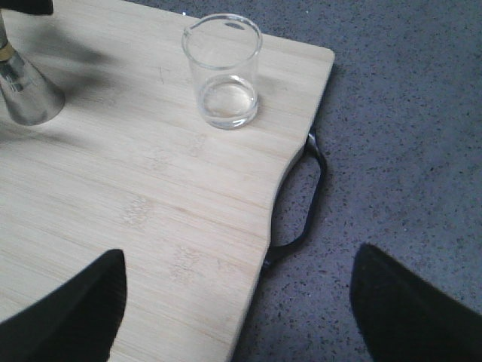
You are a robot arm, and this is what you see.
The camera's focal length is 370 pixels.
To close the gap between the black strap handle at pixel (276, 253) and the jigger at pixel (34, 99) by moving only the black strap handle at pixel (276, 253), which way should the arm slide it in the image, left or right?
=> left
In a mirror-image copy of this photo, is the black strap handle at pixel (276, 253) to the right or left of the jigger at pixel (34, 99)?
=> left
